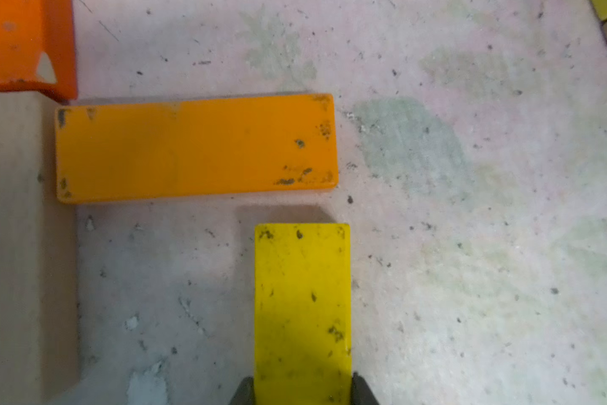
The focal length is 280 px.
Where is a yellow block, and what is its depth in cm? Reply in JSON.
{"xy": [301, 252], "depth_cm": 8.3}
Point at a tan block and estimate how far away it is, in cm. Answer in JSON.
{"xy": [12, 275], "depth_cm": 8.3}
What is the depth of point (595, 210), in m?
0.10
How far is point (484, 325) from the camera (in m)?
0.10
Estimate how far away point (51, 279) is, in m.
0.09
